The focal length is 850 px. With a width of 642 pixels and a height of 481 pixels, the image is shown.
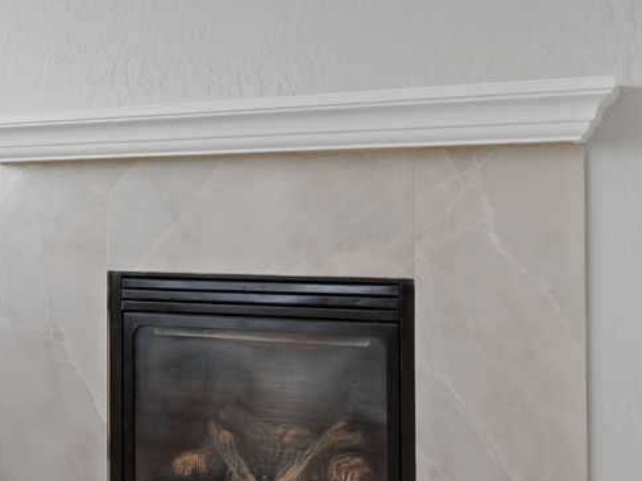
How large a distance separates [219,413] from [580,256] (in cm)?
93

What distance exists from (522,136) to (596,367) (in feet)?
1.71

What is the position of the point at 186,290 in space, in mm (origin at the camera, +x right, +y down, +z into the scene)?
(-338, 126, 2113)

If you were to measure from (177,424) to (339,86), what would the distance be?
944 mm

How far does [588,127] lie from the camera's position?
175cm

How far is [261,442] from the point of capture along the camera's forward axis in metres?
2.10

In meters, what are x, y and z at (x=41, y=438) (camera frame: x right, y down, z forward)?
(-0.75, 0.53, 2.24)

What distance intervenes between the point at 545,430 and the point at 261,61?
3.52ft

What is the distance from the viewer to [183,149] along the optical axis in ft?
6.62

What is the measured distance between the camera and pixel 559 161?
1.87 meters

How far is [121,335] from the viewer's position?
85.7 inches

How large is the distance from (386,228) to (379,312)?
19 cm

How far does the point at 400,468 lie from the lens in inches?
78.1

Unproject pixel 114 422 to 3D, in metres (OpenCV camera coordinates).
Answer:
(-0.54, 0.47, 2.19)

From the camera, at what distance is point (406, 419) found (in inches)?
78.0

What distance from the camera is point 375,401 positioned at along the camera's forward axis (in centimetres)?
201

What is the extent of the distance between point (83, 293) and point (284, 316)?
0.56 metres

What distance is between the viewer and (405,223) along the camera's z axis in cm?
196
